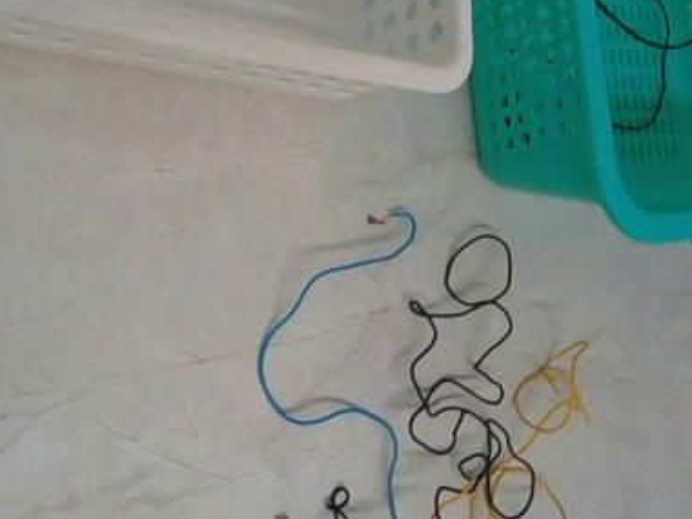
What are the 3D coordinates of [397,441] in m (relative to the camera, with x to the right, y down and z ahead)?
(0.024, 0.085, 0.346)

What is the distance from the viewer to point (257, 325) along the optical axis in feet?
1.03

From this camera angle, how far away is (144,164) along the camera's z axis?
0.29 m

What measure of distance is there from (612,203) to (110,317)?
20.1cm

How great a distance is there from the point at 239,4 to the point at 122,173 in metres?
0.09

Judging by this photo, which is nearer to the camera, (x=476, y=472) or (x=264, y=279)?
(x=264, y=279)

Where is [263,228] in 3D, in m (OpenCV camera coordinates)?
(-0.037, -0.014, 0.316)

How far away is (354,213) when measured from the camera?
342mm

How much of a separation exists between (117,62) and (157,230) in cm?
7.0

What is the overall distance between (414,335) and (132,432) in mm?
142

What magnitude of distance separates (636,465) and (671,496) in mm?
39

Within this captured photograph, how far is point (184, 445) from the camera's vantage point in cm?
29.4

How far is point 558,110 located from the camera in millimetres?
310

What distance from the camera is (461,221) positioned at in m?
0.38

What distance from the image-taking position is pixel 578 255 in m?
0.42

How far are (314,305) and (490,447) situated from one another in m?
0.13

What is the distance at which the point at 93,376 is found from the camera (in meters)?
0.28

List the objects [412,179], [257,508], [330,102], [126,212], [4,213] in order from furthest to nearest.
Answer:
[412,179] > [330,102] > [257,508] > [126,212] > [4,213]

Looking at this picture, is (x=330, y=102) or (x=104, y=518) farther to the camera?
(x=330, y=102)

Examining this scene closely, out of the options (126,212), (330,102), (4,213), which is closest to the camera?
(4,213)

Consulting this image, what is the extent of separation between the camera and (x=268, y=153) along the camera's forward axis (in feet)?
1.04

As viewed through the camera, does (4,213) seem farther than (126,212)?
No

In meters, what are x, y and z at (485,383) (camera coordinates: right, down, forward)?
(0.072, 0.064, 0.381)
